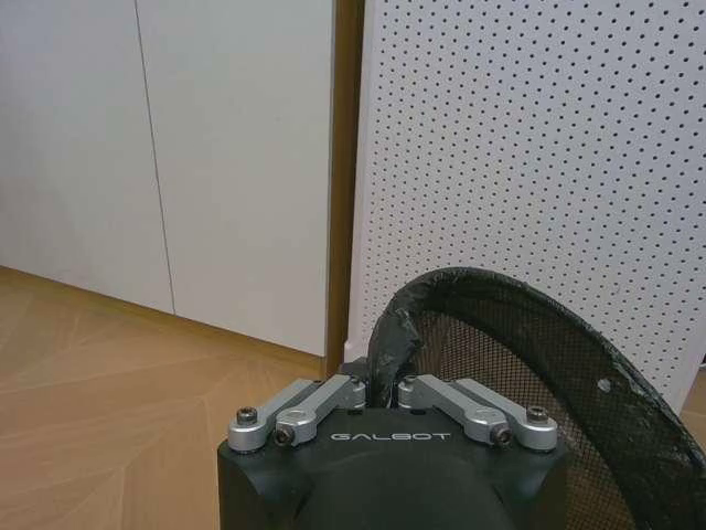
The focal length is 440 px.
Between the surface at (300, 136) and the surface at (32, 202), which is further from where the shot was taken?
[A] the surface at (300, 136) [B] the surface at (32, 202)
[B] the surface at (32, 202)
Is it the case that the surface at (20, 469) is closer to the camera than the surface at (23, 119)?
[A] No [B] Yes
[B] Yes
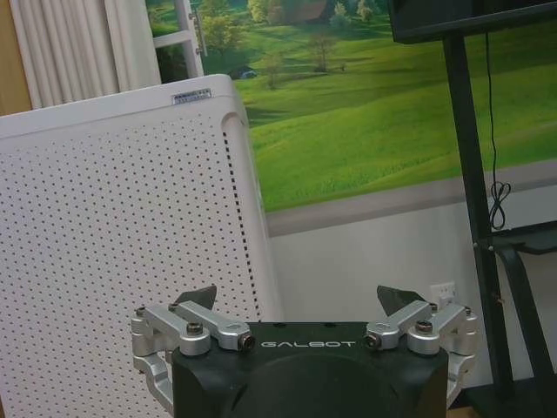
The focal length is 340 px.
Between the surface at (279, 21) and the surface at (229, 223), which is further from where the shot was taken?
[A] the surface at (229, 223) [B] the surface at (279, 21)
[B] the surface at (279, 21)
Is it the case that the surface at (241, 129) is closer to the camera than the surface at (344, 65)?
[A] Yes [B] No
[A] Yes
